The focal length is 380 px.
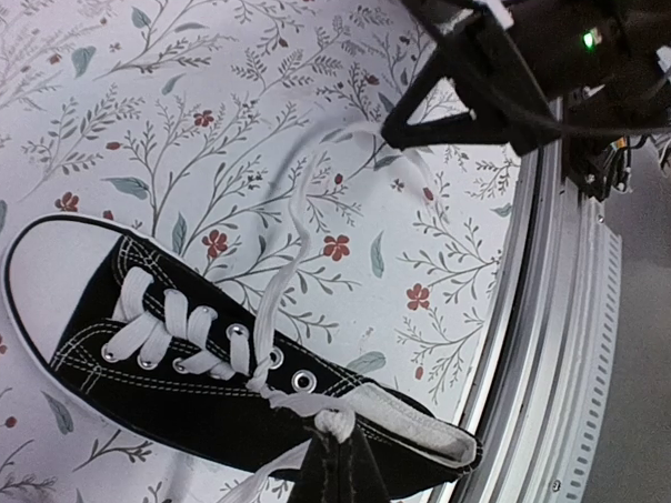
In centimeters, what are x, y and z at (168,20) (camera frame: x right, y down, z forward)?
(-13.5, -18.6, 24.6)

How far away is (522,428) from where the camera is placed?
0.239m

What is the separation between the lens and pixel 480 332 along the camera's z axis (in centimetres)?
25.1

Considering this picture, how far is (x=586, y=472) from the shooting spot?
24.4 cm

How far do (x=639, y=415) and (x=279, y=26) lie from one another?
0.524 metres

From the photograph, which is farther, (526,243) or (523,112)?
(526,243)

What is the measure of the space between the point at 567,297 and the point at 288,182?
0.843ft

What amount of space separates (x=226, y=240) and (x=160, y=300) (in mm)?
73

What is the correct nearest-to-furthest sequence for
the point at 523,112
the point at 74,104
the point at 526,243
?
1. the point at 523,112
2. the point at 74,104
3. the point at 526,243

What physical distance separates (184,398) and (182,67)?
22.1 centimetres

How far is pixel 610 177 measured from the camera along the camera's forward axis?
367 mm

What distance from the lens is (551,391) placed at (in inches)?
10.10

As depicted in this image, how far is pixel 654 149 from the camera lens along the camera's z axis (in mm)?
506

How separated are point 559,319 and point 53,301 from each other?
35.0 centimetres

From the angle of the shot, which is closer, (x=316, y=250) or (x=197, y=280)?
(x=197, y=280)

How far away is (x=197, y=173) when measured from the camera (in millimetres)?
219

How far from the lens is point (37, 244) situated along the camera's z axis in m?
0.138

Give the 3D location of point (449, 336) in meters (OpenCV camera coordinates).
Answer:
(0.076, 0.057, 0.241)

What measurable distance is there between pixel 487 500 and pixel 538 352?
12.1 centimetres

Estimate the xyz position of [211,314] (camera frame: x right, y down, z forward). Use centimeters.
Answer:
(-5.1, 2.6, 15.0)

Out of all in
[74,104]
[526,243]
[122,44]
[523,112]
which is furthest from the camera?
[526,243]

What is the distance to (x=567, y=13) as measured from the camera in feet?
0.440

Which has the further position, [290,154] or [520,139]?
[290,154]
